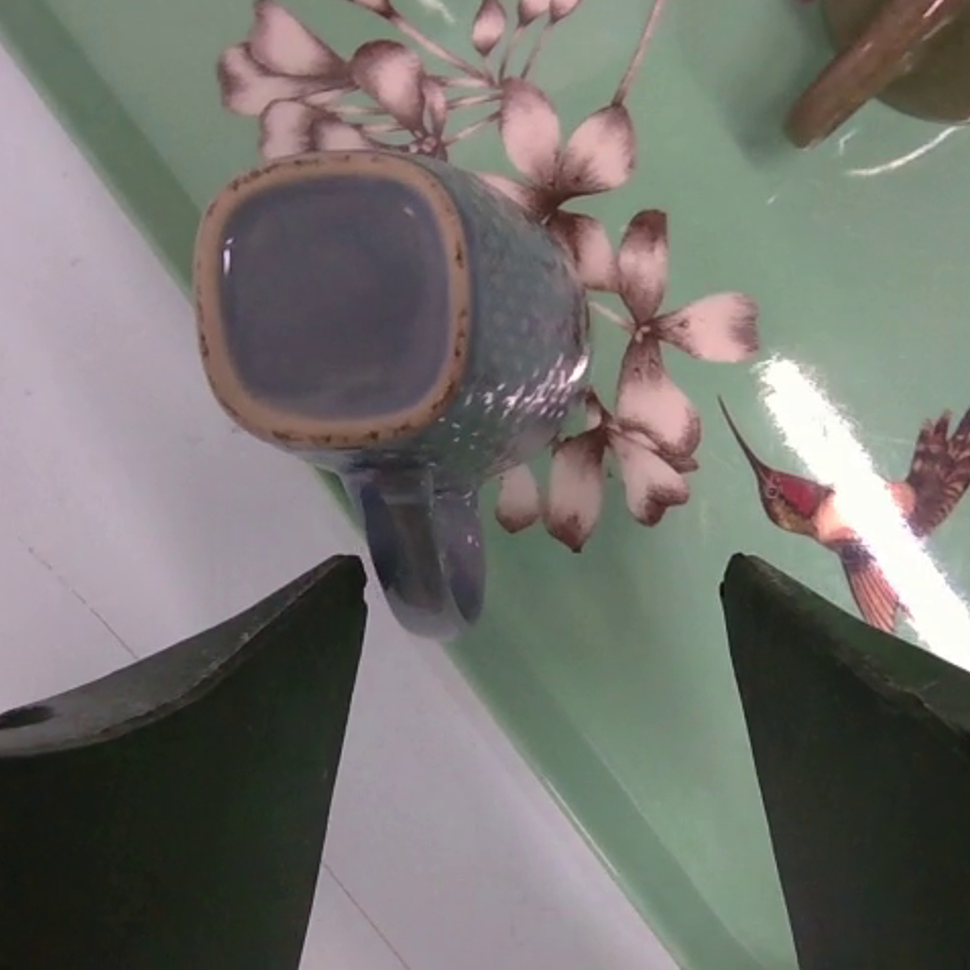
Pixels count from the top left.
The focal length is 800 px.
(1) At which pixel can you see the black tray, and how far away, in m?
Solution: no black tray in this image
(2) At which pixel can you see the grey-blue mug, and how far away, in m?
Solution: 389,299, 0.112 m
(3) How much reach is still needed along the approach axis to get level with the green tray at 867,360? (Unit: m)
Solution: 0.063 m
